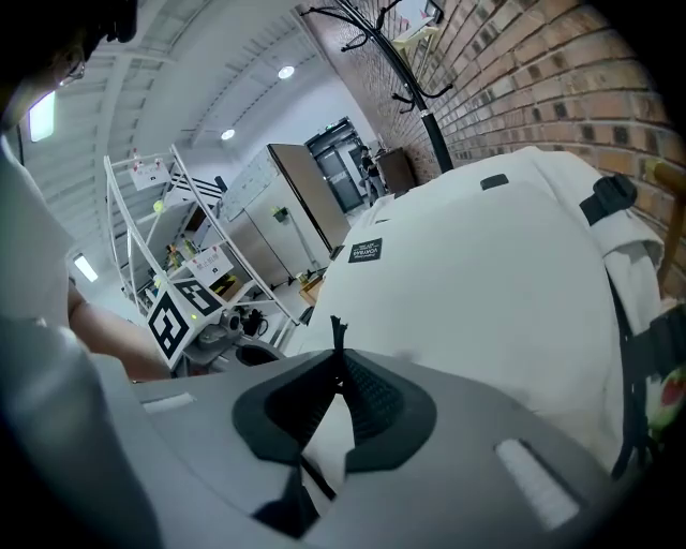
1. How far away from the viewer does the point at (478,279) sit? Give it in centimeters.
Approximately 8.7 cm.
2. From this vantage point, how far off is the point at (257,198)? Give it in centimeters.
It's about 196.1 cm away.
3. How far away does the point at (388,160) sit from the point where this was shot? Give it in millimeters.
I'd estimate 2094 mm.
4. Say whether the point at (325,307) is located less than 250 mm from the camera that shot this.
yes
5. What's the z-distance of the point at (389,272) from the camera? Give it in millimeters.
Roughly 149 mm from the viewpoint.
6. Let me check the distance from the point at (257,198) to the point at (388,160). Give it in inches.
About 78.1 in apart.
